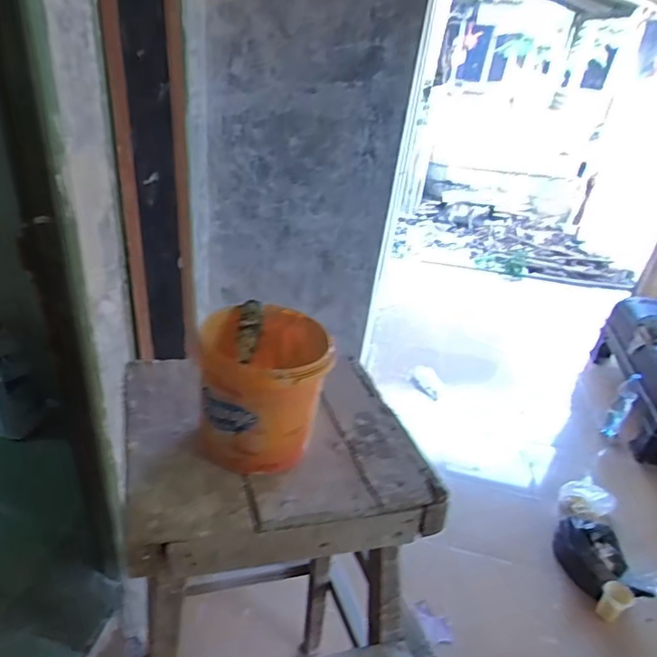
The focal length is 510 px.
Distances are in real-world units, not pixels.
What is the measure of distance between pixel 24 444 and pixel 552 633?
2.054 meters

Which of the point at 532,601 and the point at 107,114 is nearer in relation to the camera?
the point at 107,114

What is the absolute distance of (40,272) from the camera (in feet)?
3.516

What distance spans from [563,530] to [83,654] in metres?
1.776

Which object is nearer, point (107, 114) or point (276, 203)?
point (107, 114)

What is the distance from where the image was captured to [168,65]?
4.465 feet

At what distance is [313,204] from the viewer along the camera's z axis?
5.570 feet

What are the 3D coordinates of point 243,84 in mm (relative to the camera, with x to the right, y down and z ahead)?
(-259, -701, 1555)

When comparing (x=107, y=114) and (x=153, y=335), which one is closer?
(x=107, y=114)

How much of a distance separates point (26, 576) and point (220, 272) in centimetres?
117.0

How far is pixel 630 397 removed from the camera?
8.535 feet

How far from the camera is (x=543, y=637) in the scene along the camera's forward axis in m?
1.592

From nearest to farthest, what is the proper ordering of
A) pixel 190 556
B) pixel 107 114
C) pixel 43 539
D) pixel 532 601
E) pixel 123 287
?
1. pixel 190 556
2. pixel 107 114
3. pixel 123 287
4. pixel 43 539
5. pixel 532 601

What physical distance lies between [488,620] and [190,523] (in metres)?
1.494

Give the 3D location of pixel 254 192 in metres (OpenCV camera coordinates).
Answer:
(-0.250, -0.428, 1.688)

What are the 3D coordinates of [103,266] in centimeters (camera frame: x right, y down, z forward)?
(-53.6, -14.5, 117.1)

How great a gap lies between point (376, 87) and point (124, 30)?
0.660 meters

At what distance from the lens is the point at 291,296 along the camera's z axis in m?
1.825

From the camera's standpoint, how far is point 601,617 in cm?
176.4

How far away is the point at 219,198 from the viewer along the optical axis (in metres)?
1.690

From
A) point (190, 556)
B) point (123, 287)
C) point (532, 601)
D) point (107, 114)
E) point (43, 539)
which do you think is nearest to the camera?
point (190, 556)

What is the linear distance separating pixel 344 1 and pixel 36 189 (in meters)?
0.928

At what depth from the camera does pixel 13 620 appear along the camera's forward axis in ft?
4.285
